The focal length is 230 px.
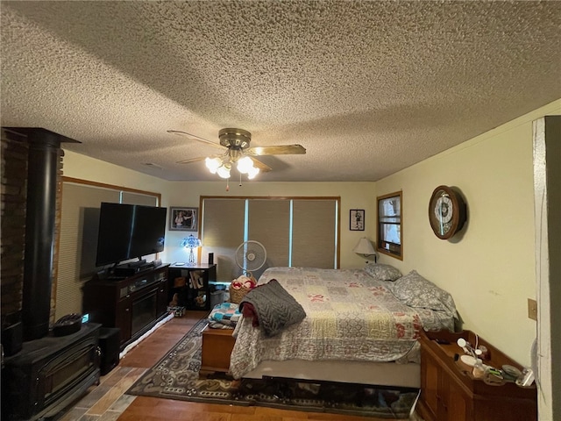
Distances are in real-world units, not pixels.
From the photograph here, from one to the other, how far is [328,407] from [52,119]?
3.19m

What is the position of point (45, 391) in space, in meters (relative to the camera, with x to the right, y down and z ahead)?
(-1.75, 1.35, 1.75)

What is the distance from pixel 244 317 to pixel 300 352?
595mm

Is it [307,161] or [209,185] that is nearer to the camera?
[307,161]

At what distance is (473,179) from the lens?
1.99 metres

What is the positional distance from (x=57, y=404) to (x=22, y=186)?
1805mm

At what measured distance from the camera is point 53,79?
120cm

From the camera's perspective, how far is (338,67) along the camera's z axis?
1076mm

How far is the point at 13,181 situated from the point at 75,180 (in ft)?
2.21

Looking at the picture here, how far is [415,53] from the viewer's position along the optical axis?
3.22 ft

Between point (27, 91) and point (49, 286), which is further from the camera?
point (49, 286)

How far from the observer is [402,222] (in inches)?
129

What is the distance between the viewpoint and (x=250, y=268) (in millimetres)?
4000

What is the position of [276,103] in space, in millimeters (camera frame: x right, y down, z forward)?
(-24, -654, 1429)

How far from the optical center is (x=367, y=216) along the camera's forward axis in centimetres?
442

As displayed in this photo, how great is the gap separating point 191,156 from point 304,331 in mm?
2214

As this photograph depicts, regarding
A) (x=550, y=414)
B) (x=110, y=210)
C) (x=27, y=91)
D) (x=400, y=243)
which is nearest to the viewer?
(x=550, y=414)

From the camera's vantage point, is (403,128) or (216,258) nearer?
(403,128)

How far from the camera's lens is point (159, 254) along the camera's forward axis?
14.2 feet

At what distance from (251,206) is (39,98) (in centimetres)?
341

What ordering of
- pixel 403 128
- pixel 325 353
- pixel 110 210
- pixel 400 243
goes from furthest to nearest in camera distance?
pixel 400 243 > pixel 110 210 > pixel 325 353 > pixel 403 128

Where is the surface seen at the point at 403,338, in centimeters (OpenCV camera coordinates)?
(110, 114, 209)

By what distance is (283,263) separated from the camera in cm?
452
